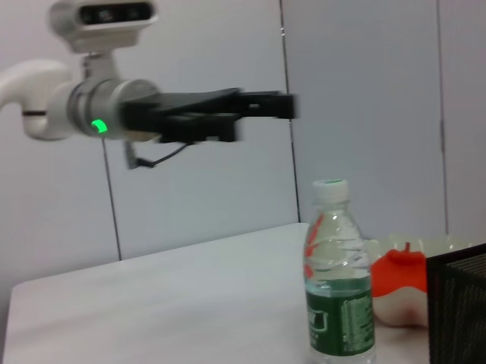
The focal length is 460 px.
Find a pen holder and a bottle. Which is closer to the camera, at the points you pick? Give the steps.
Pen holder: pixel (459, 302), depth ~ 35.8 cm
Bottle: pixel (333, 280), depth ~ 40.5 cm
Comparison: 35.8 < 40.5
Closer: pen holder
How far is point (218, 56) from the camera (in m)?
0.94
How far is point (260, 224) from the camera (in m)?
1.02
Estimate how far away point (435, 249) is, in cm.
62.0
